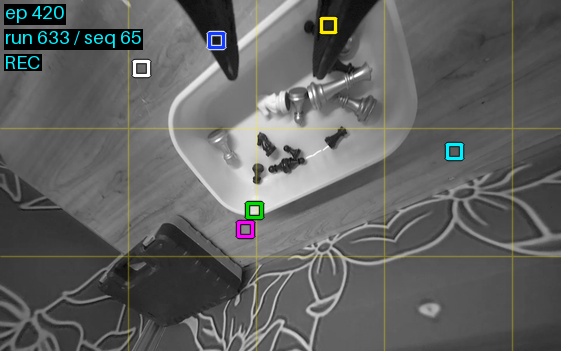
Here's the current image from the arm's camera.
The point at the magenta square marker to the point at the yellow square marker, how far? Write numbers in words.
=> fourteen inches
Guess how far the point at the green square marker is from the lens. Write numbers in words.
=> eleven inches
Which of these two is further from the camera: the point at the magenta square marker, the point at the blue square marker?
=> the point at the magenta square marker
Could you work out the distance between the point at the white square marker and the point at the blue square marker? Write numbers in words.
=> ten inches
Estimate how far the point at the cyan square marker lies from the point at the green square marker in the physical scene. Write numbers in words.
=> eleven inches
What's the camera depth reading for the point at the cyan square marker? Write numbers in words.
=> eleven inches
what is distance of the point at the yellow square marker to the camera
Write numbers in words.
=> three inches
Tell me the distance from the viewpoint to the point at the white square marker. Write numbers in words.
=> ten inches
